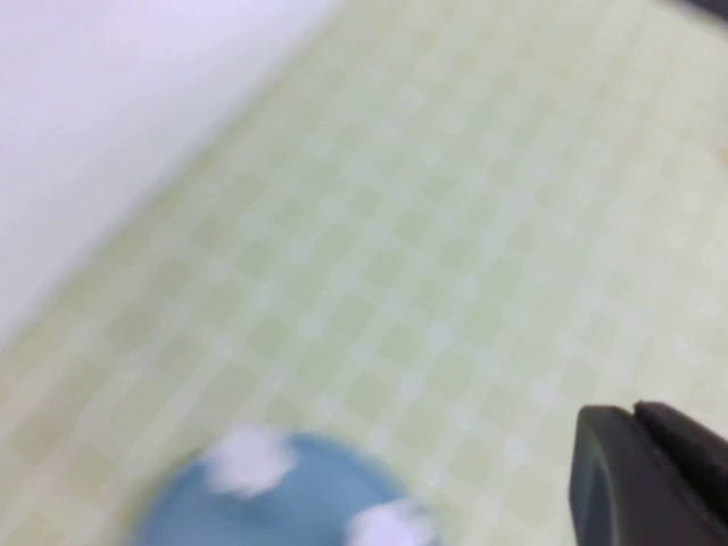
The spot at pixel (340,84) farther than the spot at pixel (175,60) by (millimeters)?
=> ~122 mm
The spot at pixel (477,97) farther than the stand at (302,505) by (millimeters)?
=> ~200 mm
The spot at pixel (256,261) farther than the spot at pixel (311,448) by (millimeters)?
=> ~66 mm
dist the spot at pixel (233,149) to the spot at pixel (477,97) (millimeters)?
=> ~225 mm
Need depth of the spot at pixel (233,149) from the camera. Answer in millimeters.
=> ~562 mm
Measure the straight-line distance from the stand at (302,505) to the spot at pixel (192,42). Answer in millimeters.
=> ~327 mm
